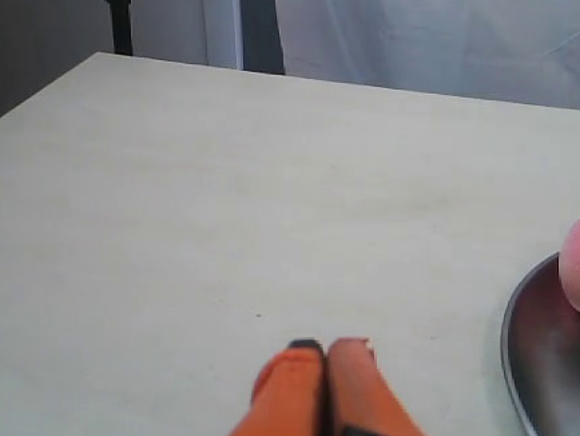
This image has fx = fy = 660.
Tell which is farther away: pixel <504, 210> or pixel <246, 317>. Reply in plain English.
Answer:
The farther one is pixel <504, 210>.
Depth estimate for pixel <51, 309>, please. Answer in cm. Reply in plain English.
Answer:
Roughly 40.3 cm.
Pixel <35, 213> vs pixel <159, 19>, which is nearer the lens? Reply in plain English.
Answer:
Pixel <35, 213>, by the look of it.
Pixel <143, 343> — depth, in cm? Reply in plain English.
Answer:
Approximately 38.0 cm.
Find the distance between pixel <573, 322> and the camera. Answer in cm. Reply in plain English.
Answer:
The camera is 38.0 cm from pixel <573, 322>.
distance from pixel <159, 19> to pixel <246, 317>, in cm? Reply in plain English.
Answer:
About 59.1 cm.
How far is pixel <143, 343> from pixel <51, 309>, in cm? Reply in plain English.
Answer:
Just about 6.6 cm.
